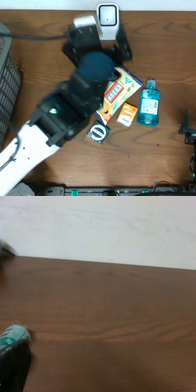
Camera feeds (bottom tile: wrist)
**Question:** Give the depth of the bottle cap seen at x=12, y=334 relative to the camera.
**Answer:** ~25.0 cm

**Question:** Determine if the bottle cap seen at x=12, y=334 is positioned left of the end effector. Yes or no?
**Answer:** Yes

